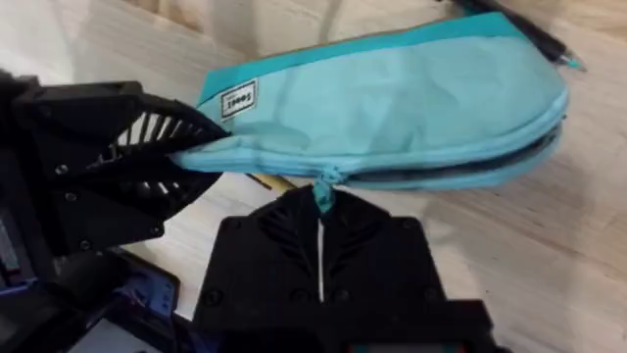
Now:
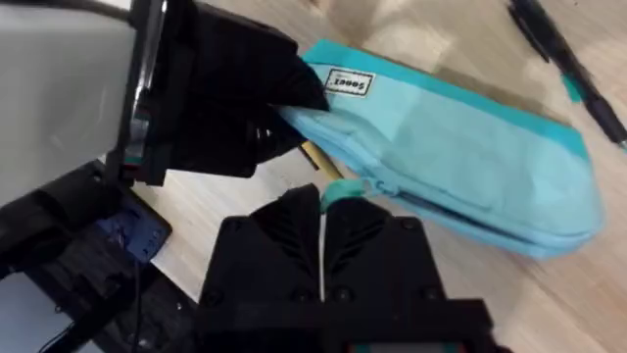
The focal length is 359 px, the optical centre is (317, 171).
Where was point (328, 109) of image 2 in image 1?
[225, 134]
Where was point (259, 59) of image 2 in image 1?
[103, 123]
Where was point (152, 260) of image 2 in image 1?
[175, 312]
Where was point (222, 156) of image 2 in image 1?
[117, 224]
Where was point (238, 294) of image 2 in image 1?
on the gripper
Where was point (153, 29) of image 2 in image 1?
out of view
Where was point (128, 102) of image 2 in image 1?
out of view
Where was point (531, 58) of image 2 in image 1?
[425, 3]
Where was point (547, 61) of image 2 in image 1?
out of view
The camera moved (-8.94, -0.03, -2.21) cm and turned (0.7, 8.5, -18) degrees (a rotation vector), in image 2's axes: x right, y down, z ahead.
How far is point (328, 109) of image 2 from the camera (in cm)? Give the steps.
In image 1: (225, 134)
Lens distortion: small
Without the rotation = (225, 134) rotated by (-0.7, -8.5, 18) degrees = (183, 100)
Shift in x = 183 - 328 = -145 px
Pixels from centre = 183 - 317 = -134 px
Depth = (focal length × move right - pixels from centre × move ahead) / shift = (359 × (-8.94) - (-134) × (-2.21)) / (-145) = (-3209.46 - 296.14) / (-145) = -3505.6 / (-145) = 24.2 cm
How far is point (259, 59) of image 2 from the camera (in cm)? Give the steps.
In image 1: (103, 123)
Lens distortion: small
Without the rotation = (103, 123) rotated by (-0.7, -8.5, 18) degrees = (53, 44)
Shift in x = 53 - 259 = -206 px
Pixels from centre = 53 - 317 = -264 px
Depth = (focal length × move right - pixels from centre × move ahead) / shift = (359 × (-8.94) - (-264) × (-2.21)) / (-206) = (-3209.46 - 583.44) / (-206) = -3792.9 / (-206) = 18.4 cm
